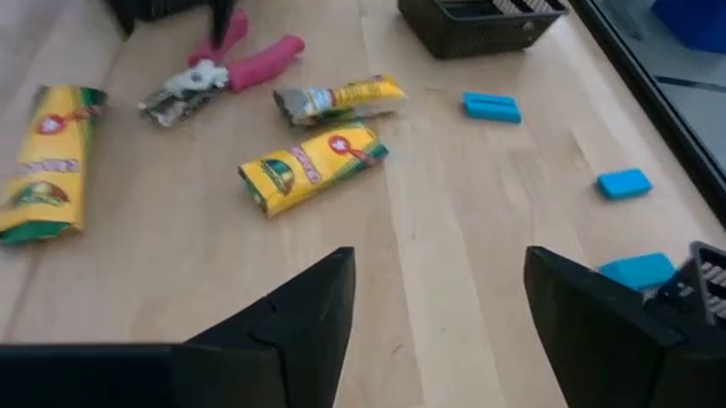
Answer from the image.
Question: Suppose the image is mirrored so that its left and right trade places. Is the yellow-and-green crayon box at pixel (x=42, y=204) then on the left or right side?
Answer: right

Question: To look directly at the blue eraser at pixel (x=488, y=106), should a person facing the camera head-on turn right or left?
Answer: left

